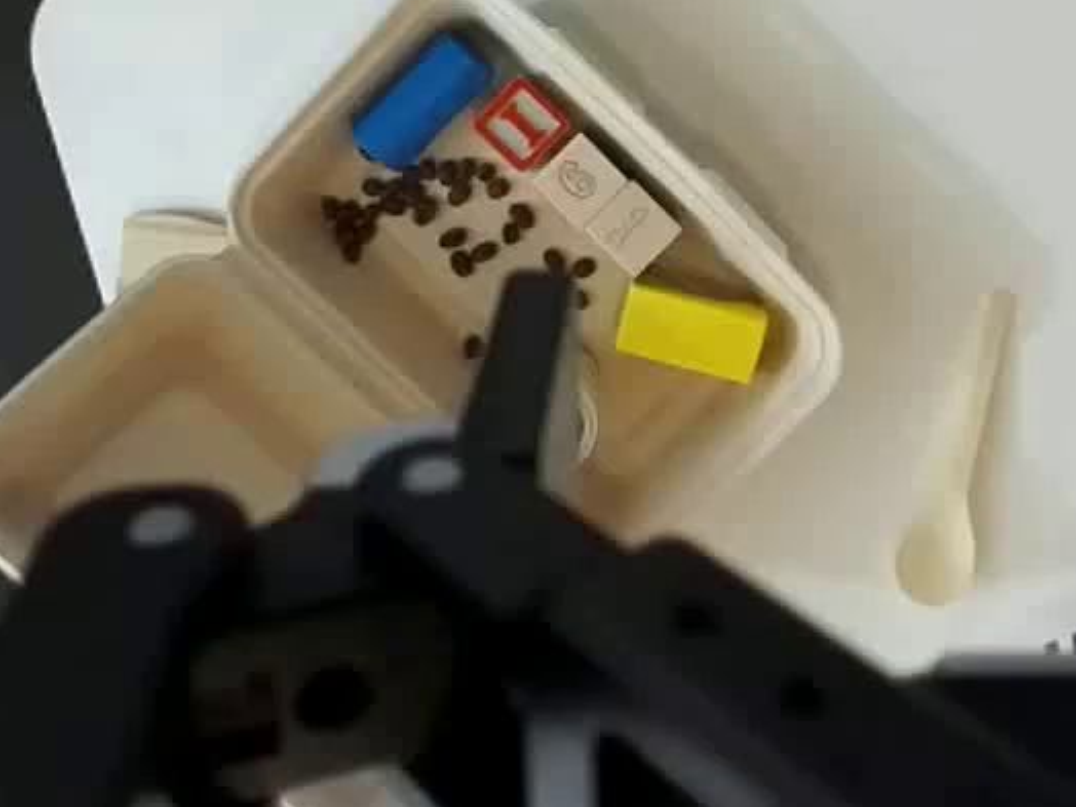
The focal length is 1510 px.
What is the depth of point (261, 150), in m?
0.62
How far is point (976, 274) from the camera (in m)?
0.67
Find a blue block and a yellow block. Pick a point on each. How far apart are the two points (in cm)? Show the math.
Blue block: pixel (440, 83), depth ≈ 63.4 cm
Yellow block: pixel (686, 329), depth ≈ 64.0 cm
Difference in the image plane ≈ 14.7 cm
Depth difference = 64.0 − 63.4 = 0.6 cm
Total distance = √(difference in the image plane² + depth difference²) = √(14.7² + 0.6²) = 14.7 cm
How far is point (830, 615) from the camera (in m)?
0.69
